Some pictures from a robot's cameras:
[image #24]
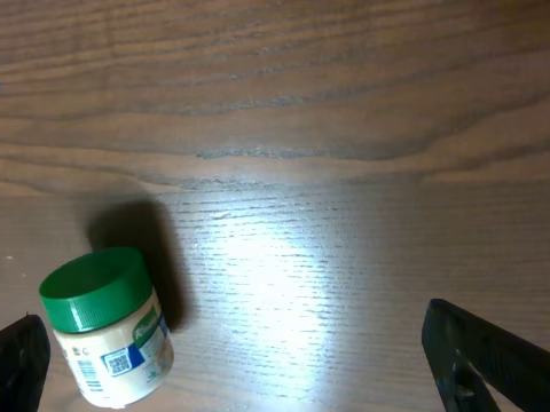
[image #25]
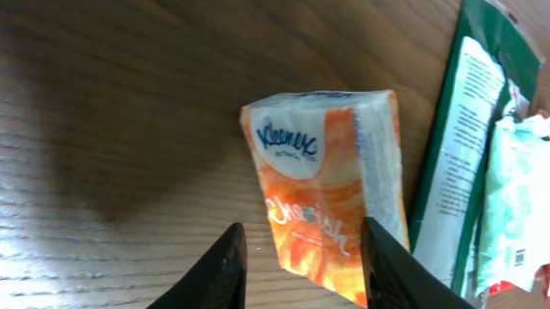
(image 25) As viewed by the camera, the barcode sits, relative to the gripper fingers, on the right.
